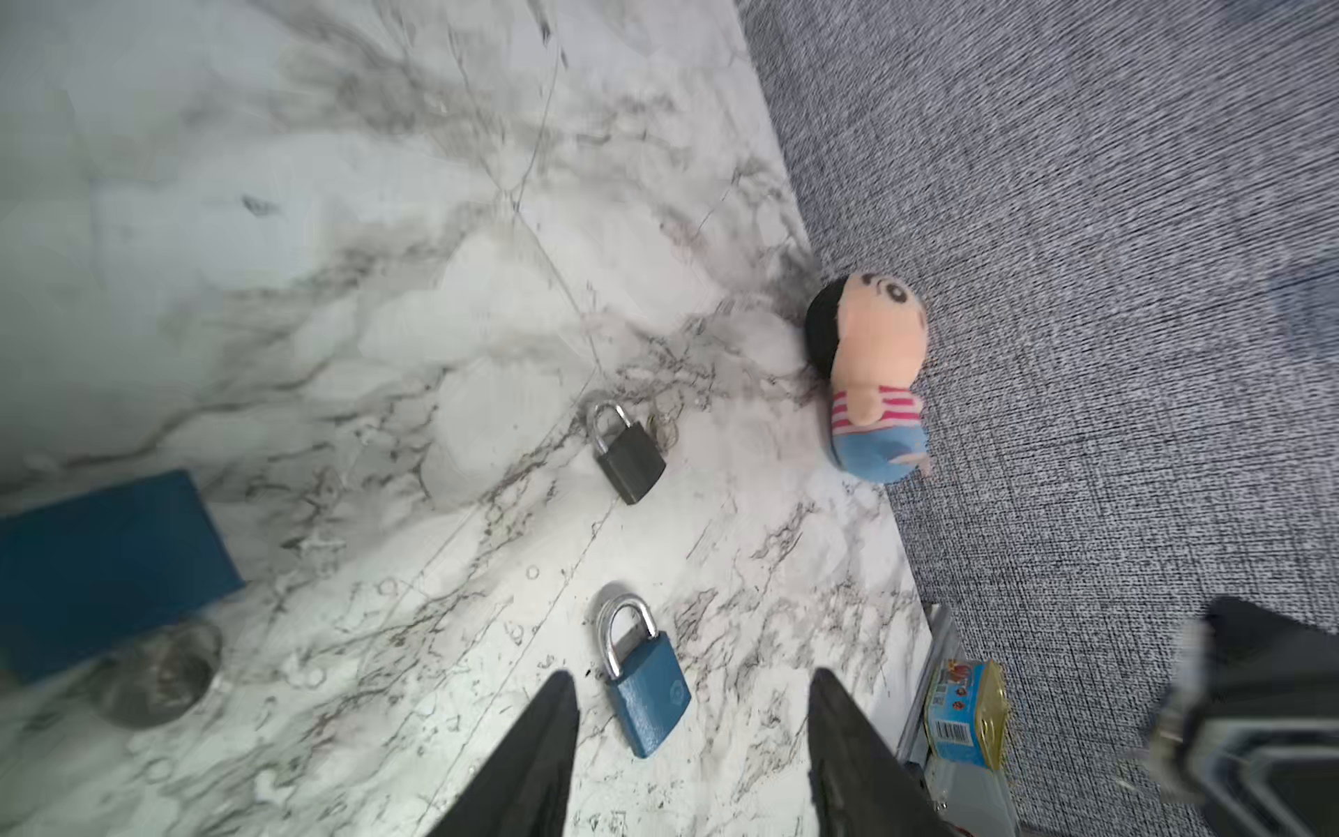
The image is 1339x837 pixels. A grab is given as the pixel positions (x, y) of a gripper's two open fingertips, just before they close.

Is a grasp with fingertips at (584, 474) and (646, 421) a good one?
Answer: Yes

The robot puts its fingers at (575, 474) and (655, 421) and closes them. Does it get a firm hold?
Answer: Yes

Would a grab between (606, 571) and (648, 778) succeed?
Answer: Yes

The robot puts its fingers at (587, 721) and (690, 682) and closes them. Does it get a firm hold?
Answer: Yes

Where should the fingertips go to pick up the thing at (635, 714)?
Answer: [[589, 708], [672, 629]]

